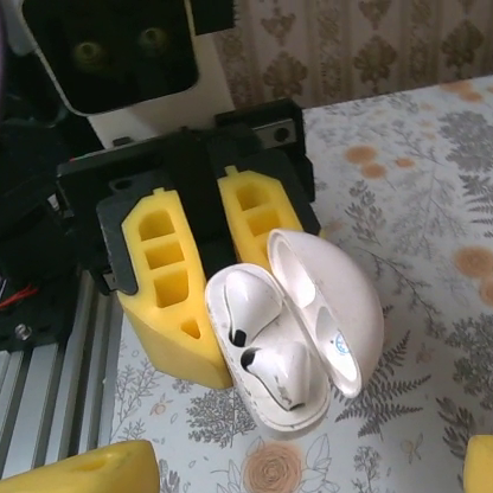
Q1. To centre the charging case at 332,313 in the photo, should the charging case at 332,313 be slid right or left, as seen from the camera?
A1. Left

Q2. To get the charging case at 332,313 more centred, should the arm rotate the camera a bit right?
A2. Yes

